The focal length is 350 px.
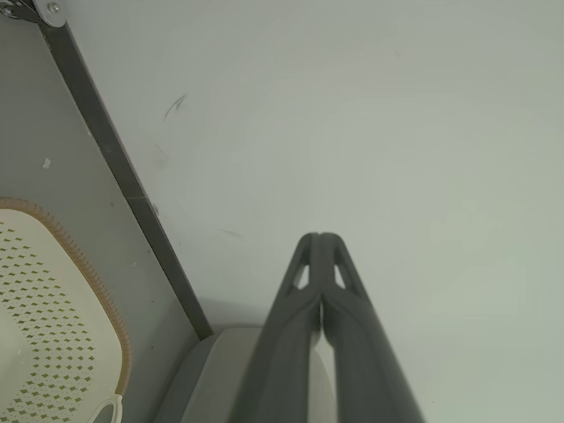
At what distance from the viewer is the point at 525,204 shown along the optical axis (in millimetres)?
546

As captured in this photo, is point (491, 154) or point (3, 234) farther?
point (491, 154)

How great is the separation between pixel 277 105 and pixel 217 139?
12.1cm

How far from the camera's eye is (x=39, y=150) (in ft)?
1.782

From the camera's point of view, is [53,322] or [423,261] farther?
[423,261]

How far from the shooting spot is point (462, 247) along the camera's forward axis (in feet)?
2.019

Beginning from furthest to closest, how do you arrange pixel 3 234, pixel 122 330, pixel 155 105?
pixel 155 105 > pixel 122 330 > pixel 3 234

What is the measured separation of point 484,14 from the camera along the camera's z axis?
17.04 inches

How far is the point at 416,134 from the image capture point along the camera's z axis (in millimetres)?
532

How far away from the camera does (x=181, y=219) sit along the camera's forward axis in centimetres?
70.8

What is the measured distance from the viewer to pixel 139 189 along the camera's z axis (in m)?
0.684

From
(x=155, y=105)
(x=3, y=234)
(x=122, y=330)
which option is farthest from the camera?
(x=155, y=105)

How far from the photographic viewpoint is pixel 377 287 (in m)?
0.703

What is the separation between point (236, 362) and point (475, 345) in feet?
1.746

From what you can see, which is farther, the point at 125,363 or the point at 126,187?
the point at 126,187

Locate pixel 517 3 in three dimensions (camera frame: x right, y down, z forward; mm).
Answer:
(308, -276, 416)

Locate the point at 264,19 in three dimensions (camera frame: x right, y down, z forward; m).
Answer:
(-0.022, -0.266, 0.492)

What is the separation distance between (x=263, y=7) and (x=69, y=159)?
15.00 inches

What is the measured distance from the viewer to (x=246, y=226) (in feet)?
2.256

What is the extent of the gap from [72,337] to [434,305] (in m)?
0.636

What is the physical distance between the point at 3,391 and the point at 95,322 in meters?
0.140

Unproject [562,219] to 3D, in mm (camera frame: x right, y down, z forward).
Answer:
(490, 14, 542)

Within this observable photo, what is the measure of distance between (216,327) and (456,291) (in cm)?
56.0
